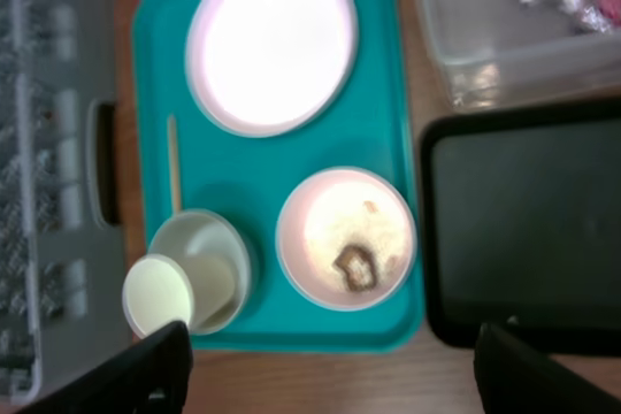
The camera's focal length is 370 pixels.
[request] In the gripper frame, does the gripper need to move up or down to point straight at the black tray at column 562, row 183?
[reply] It's down.
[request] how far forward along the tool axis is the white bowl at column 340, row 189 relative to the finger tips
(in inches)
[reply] That'd be 9.6 inches.
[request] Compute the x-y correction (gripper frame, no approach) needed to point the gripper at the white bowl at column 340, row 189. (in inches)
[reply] Move 0.3 inches right and 2.2 inches down.
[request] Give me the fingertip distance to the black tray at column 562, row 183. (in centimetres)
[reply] About 28.9 centimetres.
